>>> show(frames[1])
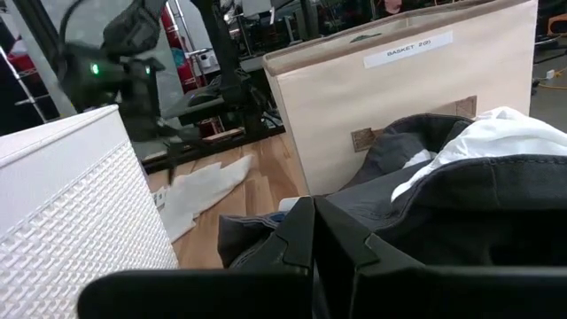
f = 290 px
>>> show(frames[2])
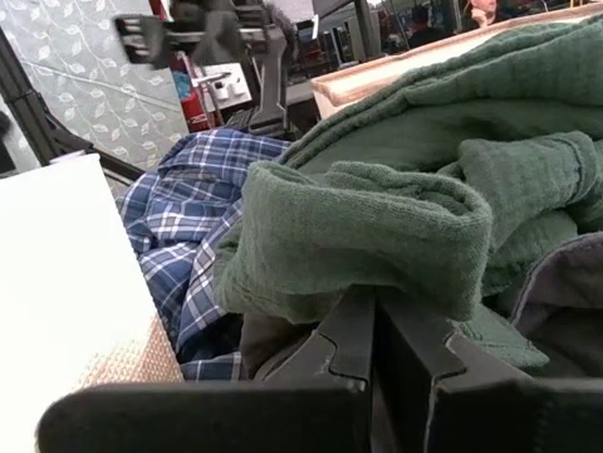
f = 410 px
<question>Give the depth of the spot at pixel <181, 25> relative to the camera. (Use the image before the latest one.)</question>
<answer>The camera sees the spot at pixel <181, 25> at a depth of 157.0 centimeters.</answer>
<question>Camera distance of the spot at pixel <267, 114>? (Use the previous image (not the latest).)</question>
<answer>As far as I can tell, the spot at pixel <267, 114> is 74.6 centimeters from the camera.</answer>
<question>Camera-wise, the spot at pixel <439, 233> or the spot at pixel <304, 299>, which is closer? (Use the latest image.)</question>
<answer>Weighing the spot at pixel <439, 233> against the spot at pixel <304, 299> for camera distance, the nearer is the spot at pixel <439, 233>.</answer>
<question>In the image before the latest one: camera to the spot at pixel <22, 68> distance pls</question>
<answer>Relative to the camera, the spot at pixel <22, 68> sits at a depth of 123.6 centimeters.</answer>
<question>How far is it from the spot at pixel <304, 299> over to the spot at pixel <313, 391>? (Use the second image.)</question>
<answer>The vector from the spot at pixel <304, 299> to the spot at pixel <313, 391> has a length of 7.5 centimeters.</answer>
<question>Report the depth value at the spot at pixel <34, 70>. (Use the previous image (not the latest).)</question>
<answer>Along the camera's viewing axis, the spot at pixel <34, 70> is 124.8 centimeters out.</answer>
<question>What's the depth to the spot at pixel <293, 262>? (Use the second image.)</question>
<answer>The image puts the spot at pixel <293, 262> at a depth of 10.1 centimeters.</answer>
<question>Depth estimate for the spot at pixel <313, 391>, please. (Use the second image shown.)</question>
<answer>The distance between the camera and the spot at pixel <313, 391> comes out to 3.4 centimeters.</answer>
